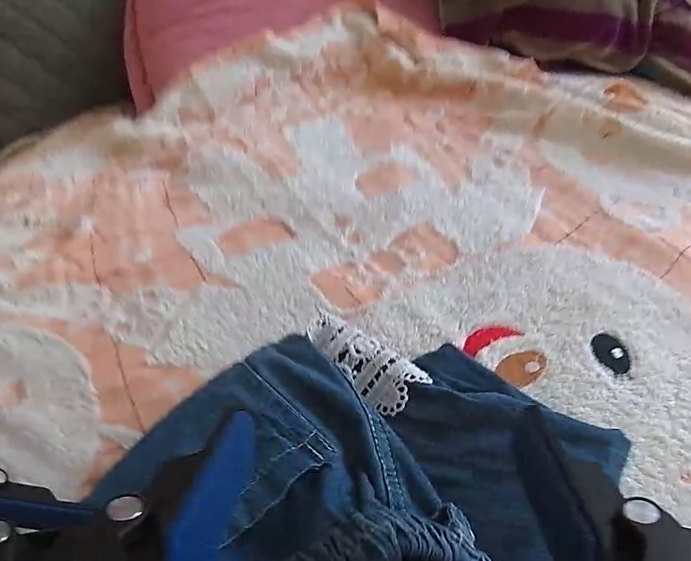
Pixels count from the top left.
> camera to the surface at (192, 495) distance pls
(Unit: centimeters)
Roughly 8.1 centimeters.
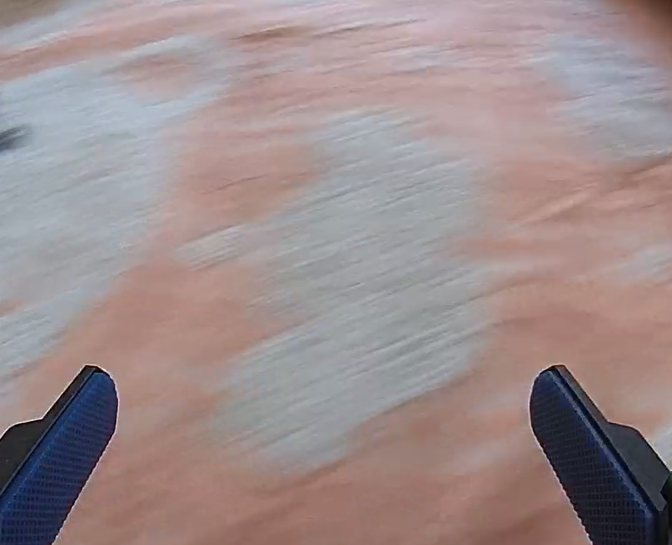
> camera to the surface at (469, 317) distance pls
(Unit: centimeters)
Roughly 17.0 centimeters.
